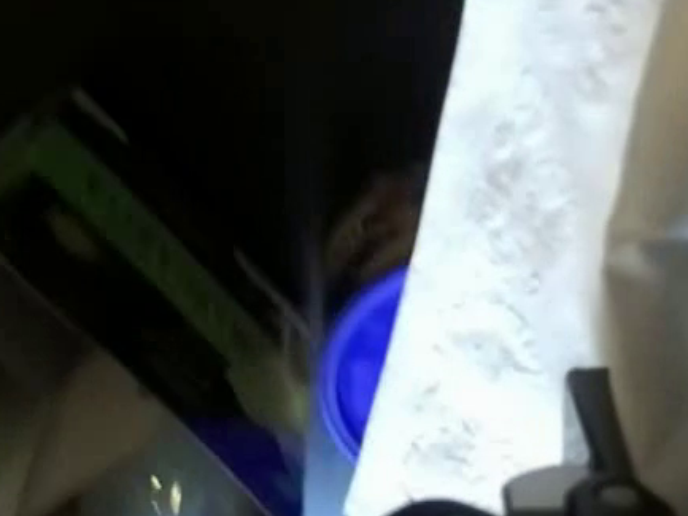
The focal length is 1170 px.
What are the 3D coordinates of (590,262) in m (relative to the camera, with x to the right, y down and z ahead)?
(0.034, 0.001, 0.158)

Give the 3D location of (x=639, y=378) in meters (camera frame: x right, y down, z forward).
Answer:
(0.039, 0.016, 0.150)

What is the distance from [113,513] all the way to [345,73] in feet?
0.483

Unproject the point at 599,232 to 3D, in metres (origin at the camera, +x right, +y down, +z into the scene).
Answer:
(0.035, -0.003, 0.157)

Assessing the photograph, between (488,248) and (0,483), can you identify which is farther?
(0,483)

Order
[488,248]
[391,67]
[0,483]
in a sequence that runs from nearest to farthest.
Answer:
[488,248]
[0,483]
[391,67]

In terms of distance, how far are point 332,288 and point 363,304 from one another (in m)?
0.035

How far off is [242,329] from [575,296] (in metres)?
0.188

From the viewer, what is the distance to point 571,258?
0.160m

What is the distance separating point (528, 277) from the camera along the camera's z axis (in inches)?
6.51

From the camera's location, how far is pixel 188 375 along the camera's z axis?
30.0 centimetres

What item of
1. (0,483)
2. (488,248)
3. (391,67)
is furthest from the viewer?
(391,67)

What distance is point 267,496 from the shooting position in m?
0.294

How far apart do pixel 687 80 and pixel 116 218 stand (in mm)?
200

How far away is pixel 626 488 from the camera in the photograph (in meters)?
0.126

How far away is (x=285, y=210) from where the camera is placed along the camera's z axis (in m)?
0.378

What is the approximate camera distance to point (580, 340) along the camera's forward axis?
163mm

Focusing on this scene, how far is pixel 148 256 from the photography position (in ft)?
1.045

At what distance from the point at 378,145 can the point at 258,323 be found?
2.68 inches

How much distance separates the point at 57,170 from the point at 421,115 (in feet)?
0.376

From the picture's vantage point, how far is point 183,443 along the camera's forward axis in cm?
28.8

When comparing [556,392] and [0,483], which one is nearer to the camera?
[556,392]
